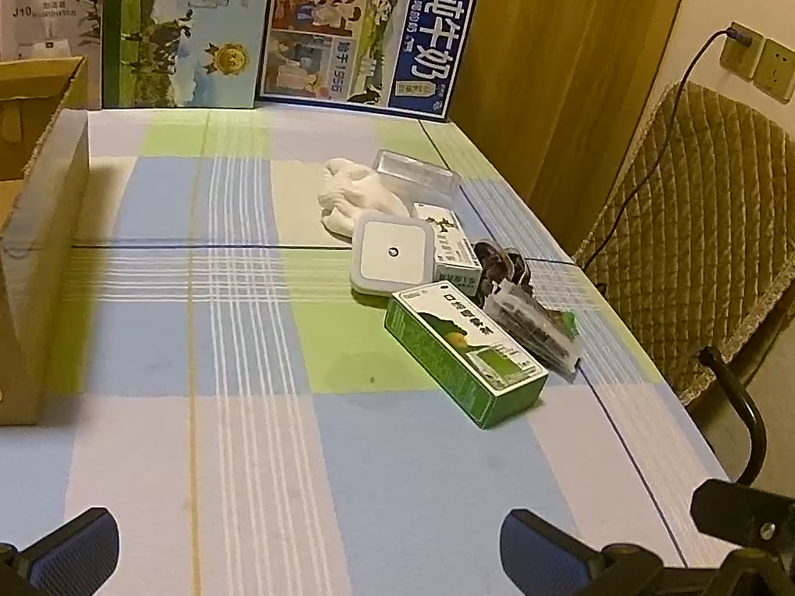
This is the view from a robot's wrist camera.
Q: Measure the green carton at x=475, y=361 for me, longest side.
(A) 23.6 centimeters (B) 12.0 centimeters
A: B
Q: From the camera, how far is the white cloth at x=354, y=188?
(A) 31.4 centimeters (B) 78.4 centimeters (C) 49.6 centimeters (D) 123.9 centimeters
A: C
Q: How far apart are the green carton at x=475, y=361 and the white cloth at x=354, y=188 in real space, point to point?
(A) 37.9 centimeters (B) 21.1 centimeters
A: B
